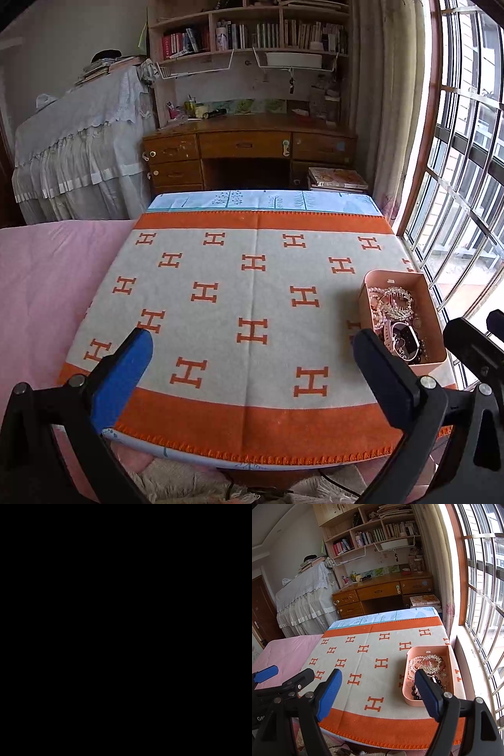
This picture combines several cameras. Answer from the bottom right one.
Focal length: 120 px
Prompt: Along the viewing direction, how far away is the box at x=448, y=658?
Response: Roughly 31cm.

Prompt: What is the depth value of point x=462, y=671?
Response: Roughly 72cm.

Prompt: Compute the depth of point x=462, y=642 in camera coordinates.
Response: Roughly 79cm.

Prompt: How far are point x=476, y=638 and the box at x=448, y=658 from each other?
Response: Roughly 69cm.

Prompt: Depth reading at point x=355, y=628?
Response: Roughly 65cm.

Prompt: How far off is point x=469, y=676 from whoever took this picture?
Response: Roughly 58cm.

